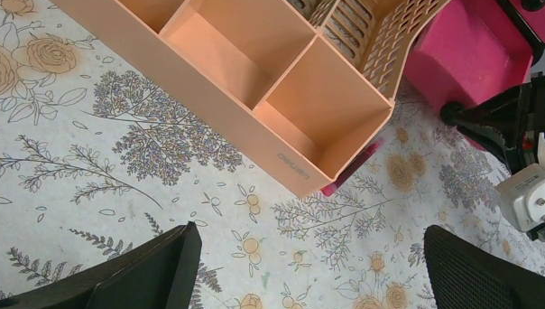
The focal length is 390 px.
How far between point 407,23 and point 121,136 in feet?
1.008

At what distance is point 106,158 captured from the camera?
0.261m

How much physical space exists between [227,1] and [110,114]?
11.7 centimetres

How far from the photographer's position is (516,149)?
0.313m

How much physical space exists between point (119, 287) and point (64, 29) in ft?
0.810

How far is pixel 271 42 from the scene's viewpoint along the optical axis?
1.003ft

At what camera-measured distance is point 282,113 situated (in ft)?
1.164

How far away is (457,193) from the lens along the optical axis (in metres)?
0.471

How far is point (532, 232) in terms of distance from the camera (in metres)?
0.283

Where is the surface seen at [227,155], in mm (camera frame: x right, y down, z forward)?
(-34, 2, 311)

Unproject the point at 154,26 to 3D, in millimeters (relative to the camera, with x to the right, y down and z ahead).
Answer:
(-84, -92, 299)

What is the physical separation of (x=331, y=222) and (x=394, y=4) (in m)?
0.311

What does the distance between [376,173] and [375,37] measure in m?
0.178

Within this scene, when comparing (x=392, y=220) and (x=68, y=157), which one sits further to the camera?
(x=392, y=220)

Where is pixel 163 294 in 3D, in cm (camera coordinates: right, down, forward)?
(-3.2, 4.1, 11.6)

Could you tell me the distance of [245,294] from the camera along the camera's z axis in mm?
271

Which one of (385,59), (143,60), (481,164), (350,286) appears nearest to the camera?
(143,60)

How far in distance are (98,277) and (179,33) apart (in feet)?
0.783

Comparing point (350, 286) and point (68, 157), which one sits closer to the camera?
point (68, 157)

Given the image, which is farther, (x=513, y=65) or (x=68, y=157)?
(x=513, y=65)

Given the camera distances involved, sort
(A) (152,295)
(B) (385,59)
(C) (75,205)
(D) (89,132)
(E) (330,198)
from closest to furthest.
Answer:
1. (A) (152,295)
2. (C) (75,205)
3. (D) (89,132)
4. (E) (330,198)
5. (B) (385,59)

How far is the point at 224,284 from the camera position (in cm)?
26.6

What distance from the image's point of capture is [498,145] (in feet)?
1.203
